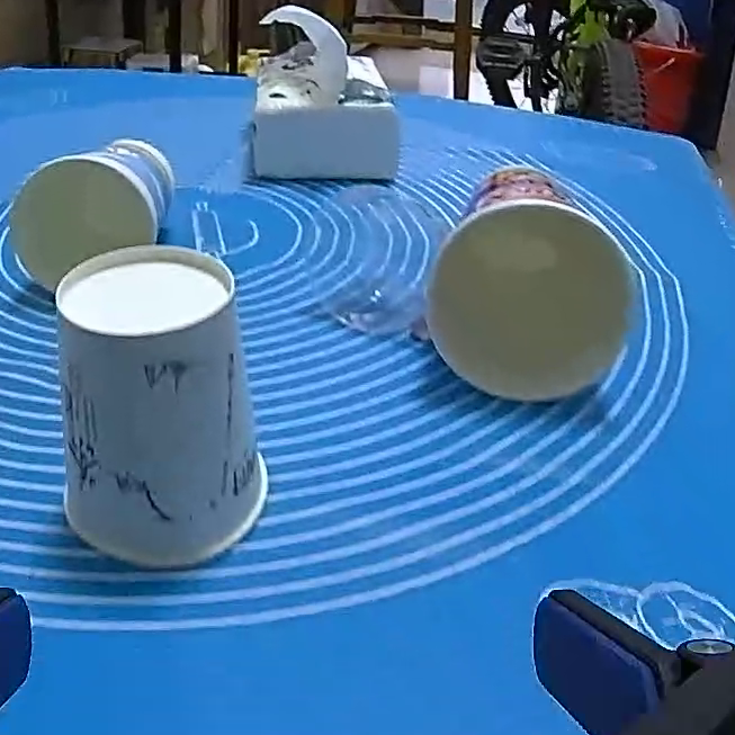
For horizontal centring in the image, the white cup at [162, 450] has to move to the right.
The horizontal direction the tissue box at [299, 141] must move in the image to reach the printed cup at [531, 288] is right.
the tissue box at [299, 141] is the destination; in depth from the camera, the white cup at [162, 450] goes farther
